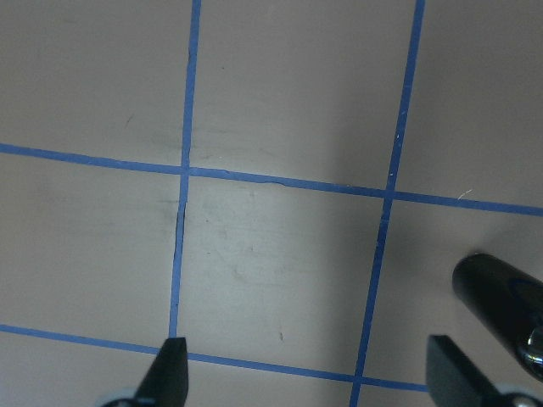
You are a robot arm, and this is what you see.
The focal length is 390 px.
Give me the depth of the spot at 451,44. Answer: 423 mm
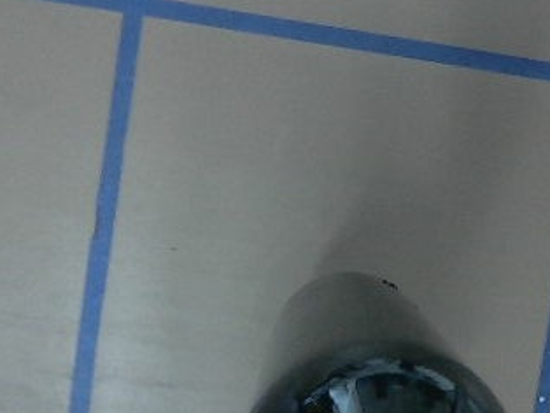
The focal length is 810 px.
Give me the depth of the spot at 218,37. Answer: 418 mm
